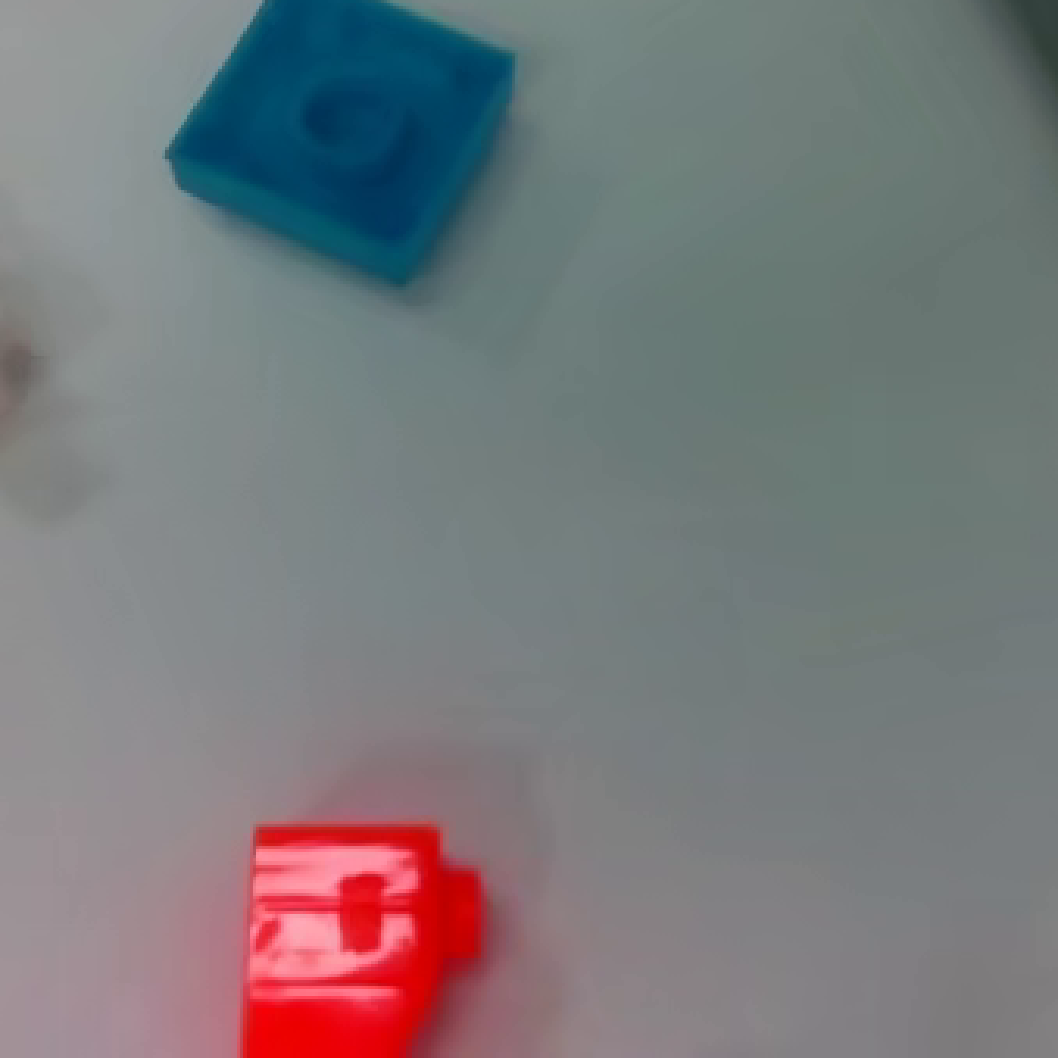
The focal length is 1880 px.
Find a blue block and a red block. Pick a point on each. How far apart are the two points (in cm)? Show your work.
Blue block: pixel (344, 129), depth ≈ 22.7 cm
Red block: pixel (363, 915), depth ≈ 18.0 cm
Gap across the image ≈ 8.0 cm
Depth gap = 22.7 - 18.0 = 4.7 cm
Distance = sqrt(gap across the image^2 + depth gap^2) = sqrt(8.0^2 + 4.7^2) = 9.3 cm
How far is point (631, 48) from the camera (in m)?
0.247
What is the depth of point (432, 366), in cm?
22.6
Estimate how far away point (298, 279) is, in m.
0.229
